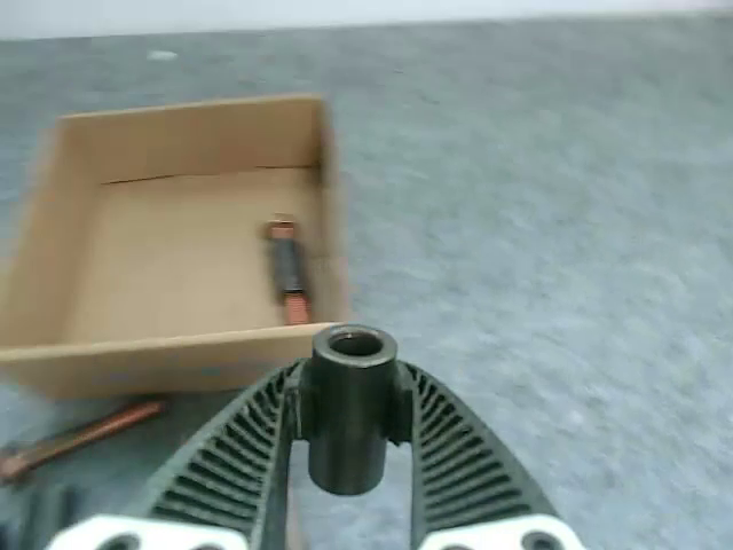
Q1. Estimate the actual length of the black cylindrical sleeve. Round it.
A1. 4 centimetres

Q2. Determine whether the black cylindrical sleeve is narrower than 3 centimetres. Write 1 for yes and 0 for no.
A2. 1

